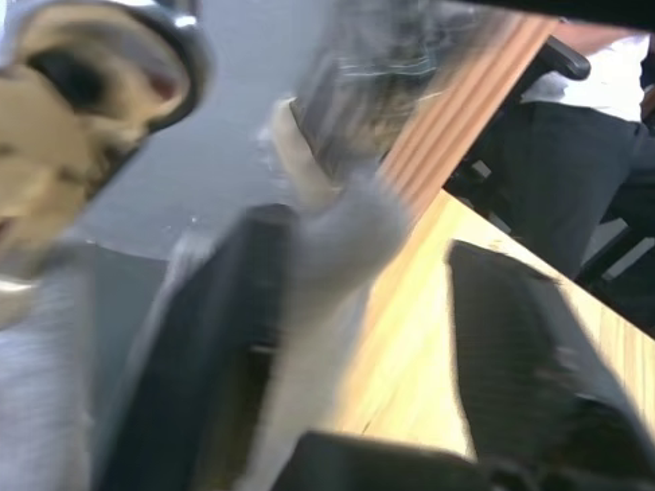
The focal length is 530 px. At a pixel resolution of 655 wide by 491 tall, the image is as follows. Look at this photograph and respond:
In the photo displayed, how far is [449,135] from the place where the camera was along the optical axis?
12.89 inches

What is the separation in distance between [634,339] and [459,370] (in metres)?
0.41

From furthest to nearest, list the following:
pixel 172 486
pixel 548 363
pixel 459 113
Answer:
1. pixel 459 113
2. pixel 548 363
3. pixel 172 486

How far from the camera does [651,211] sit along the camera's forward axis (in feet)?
3.37

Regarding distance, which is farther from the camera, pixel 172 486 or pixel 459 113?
pixel 459 113

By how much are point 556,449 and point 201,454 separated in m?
0.05

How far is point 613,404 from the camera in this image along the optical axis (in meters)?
0.08

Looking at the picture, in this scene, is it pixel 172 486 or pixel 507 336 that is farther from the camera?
pixel 507 336

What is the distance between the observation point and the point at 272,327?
6.3cm

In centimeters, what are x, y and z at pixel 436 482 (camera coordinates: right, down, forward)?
(1.2, 2.5, 5.7)

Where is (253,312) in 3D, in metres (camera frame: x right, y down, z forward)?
(-0.009, 0.008, 0.065)

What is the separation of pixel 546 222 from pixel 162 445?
1.01 m

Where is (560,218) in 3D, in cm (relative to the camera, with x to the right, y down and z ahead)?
(42.3, -4.9, 95.7)

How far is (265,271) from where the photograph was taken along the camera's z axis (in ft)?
0.24

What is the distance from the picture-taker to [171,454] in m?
0.06

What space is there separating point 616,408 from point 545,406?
10mm

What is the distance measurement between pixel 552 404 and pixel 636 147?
43.56 inches

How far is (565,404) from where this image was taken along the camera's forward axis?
0.244ft

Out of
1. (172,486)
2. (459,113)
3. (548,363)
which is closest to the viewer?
(172,486)

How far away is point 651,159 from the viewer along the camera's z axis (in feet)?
3.27

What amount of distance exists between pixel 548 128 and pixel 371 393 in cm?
81.9

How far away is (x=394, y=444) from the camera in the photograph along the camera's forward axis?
6.5 centimetres

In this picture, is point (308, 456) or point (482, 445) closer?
point (308, 456)
